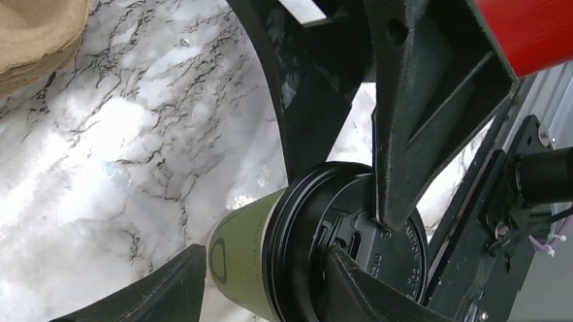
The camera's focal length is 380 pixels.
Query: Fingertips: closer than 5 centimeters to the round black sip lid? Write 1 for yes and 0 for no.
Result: 1
